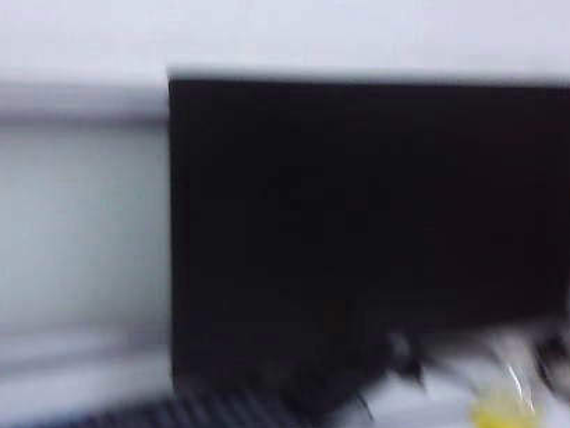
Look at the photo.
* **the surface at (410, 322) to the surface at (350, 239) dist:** 6 inches
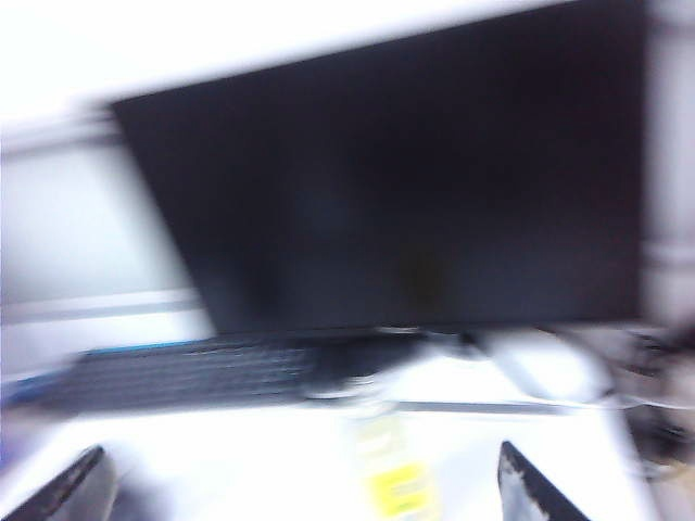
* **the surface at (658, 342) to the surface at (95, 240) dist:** 31 inches
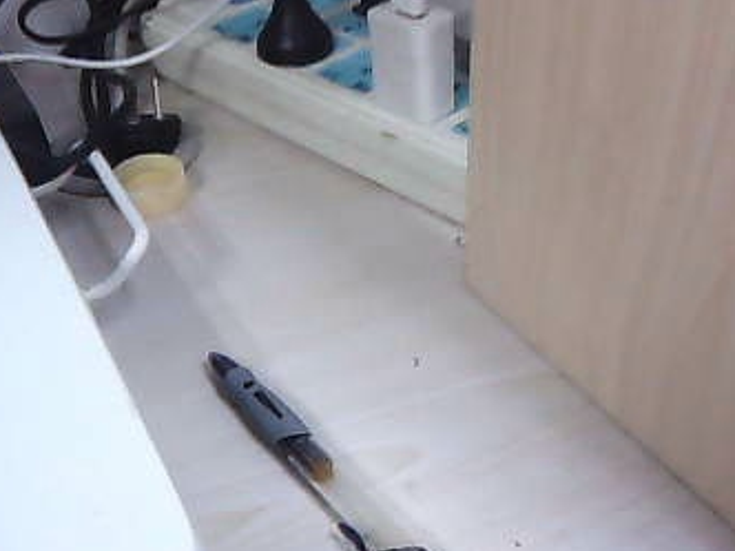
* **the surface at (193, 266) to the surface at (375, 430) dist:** 5 inches
